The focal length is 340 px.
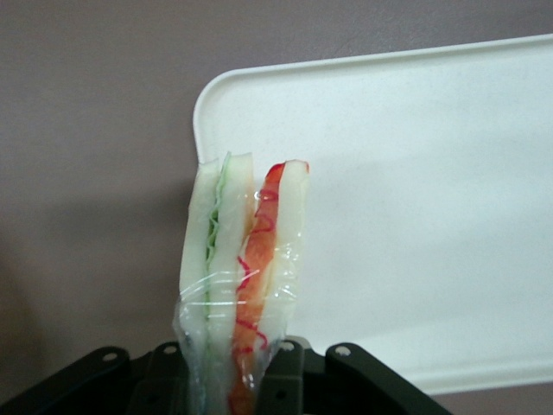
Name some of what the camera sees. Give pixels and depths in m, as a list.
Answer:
- sandwich (244, 258): 0.119 m
- cream tray (415, 208): 0.253 m

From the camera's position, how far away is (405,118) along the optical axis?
239mm

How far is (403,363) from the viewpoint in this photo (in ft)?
0.925

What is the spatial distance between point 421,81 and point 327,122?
0.233ft

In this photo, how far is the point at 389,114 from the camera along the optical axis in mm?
238

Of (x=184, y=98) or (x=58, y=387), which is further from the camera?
(x=184, y=98)

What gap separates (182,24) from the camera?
225 millimetres

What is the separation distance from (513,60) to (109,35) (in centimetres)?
27.9

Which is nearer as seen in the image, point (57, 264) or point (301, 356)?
point (301, 356)

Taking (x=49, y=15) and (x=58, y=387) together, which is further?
(x=49, y=15)

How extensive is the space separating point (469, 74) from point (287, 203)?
0.189 metres

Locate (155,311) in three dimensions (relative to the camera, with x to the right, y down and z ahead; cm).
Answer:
(-10.0, 8.1, 27.1)

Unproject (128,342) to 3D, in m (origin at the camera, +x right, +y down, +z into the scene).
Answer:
(-0.125, 0.109, 0.277)

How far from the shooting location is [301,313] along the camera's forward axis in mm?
270

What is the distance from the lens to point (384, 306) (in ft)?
0.887

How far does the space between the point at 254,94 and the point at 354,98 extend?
7.1 cm

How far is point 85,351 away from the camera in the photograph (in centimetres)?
27.8

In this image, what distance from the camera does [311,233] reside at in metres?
0.256
